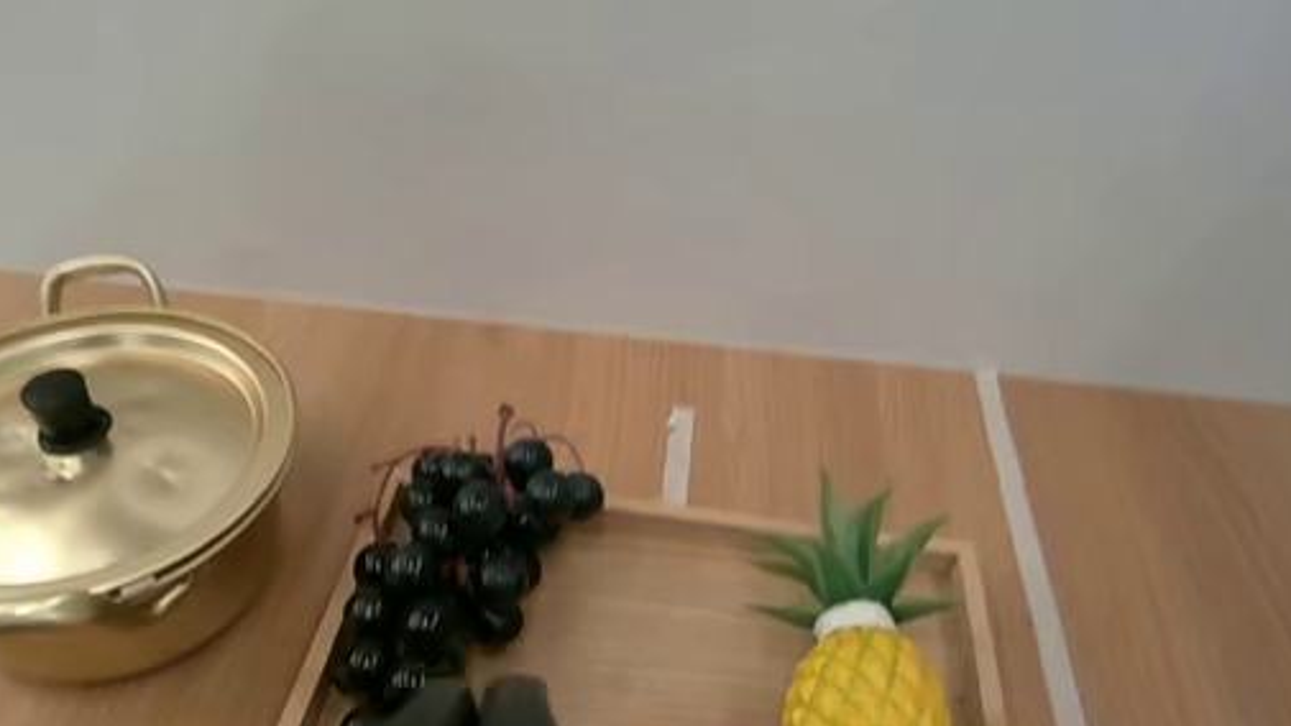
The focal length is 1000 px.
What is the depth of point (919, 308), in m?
0.526
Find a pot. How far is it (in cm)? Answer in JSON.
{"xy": [62, 494], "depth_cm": 36.1}
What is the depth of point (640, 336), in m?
0.562
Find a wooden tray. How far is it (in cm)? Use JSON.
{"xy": [648, 645], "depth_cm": 40.0}
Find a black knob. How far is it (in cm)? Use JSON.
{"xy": [72, 423], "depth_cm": 37.0}
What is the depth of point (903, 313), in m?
0.530
